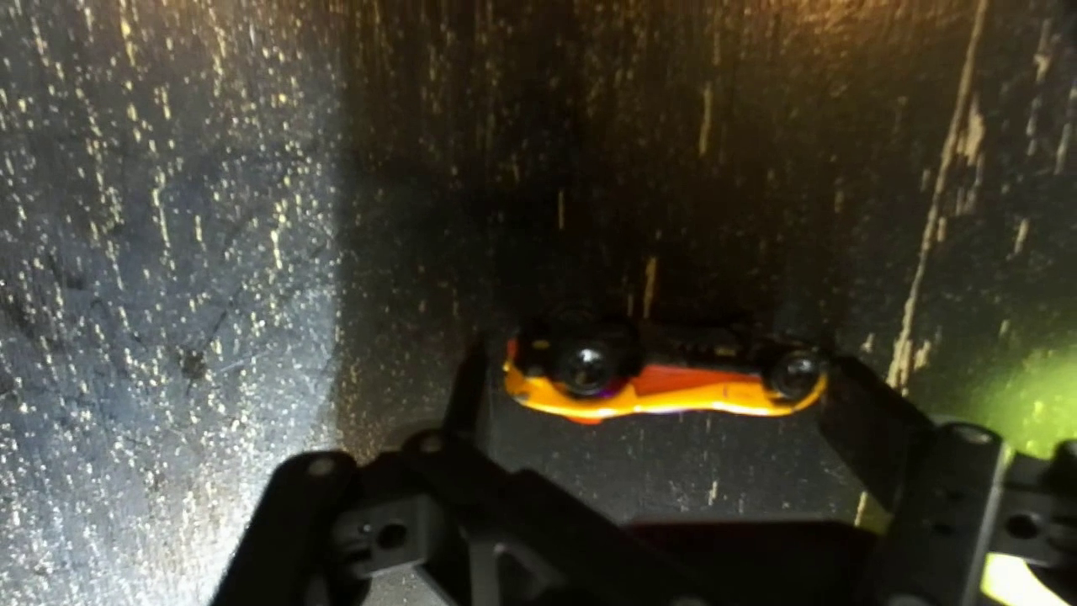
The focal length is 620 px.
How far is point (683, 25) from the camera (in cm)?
13.4
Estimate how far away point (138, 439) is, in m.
0.160
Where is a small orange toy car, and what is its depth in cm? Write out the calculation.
Position in the image: (596, 369)
Edge pixels: (505, 362), (824, 389)
Size in pixels = √((824 - 505)² + (389 - 362)²) = 320 px
True size ≈ 7.2 cm
Distance = focal length · true size / size in pixels = 620 · 7.2 / 320 = 13.9 cm
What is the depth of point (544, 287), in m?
0.153
